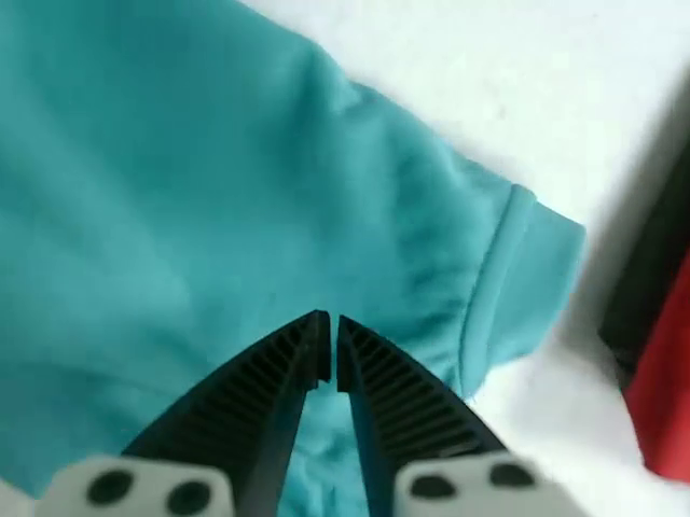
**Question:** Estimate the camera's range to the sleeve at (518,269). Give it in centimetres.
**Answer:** Its depth is about 17.4 cm.

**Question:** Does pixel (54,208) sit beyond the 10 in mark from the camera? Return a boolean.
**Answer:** false

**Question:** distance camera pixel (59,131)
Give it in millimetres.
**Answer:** Pixel (59,131) sits about 162 mm away.

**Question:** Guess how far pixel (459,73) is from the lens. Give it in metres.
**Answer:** 0.169 m or so.

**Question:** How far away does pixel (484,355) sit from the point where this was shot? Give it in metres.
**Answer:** It's about 0.174 m away.

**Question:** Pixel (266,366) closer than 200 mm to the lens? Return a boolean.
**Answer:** true

